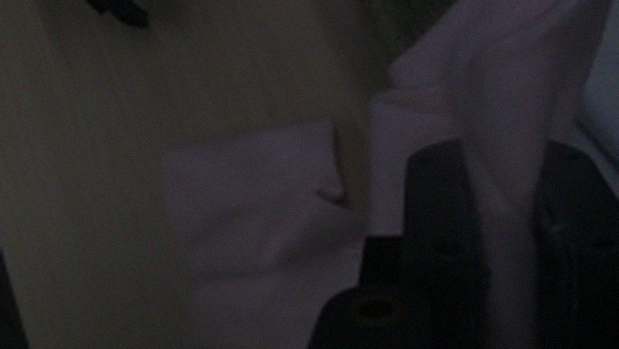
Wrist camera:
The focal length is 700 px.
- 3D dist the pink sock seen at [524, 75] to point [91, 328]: 0.301 m
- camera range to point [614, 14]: 0.253 m
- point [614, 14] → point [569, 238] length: 0.209 m
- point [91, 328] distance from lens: 0.347 m
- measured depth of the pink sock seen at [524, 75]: 0.087 m
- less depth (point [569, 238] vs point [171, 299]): point [569, 238]
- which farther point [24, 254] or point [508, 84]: point [24, 254]
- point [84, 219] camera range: 0.360 m
